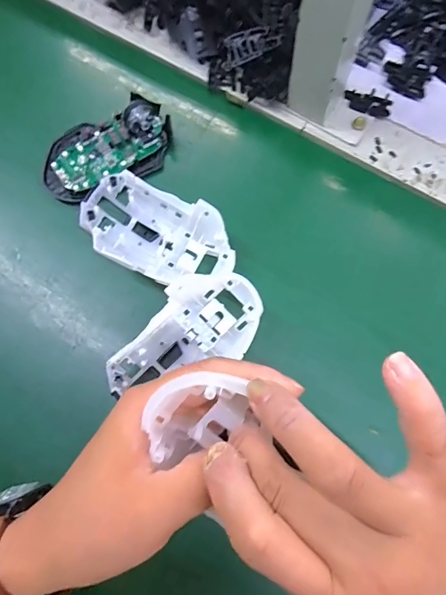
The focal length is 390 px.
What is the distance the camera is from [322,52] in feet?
0.929

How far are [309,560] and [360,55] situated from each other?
1.321 ft

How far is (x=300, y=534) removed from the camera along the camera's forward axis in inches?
5.04

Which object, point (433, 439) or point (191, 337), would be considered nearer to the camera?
point (433, 439)

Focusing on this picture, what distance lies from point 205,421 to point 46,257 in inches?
8.58

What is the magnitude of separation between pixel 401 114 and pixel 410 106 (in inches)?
0.47

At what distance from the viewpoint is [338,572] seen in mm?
122

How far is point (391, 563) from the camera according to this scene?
119mm

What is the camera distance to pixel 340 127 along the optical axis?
34.4 cm

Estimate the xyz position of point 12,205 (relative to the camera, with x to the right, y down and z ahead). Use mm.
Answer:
(-175, -75, 329)

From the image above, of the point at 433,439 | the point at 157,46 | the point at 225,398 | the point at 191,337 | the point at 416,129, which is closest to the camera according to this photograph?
the point at 433,439

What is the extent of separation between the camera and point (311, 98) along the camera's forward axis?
0.321 meters

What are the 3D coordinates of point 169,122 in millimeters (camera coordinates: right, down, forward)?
(-46, -150, 343)

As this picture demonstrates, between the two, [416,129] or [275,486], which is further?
[416,129]

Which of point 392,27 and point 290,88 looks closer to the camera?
point 290,88

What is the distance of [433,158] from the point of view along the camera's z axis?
1.095 ft

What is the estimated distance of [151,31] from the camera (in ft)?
1.265

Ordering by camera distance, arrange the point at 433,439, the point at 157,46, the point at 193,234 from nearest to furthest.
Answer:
1. the point at 433,439
2. the point at 193,234
3. the point at 157,46

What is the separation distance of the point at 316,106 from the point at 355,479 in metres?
0.299

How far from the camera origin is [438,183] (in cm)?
32.6

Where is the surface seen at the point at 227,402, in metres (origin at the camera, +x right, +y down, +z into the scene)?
(0.002, 0.046, 0.169)

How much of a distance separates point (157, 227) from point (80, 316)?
92 mm

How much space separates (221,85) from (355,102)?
0.121 m
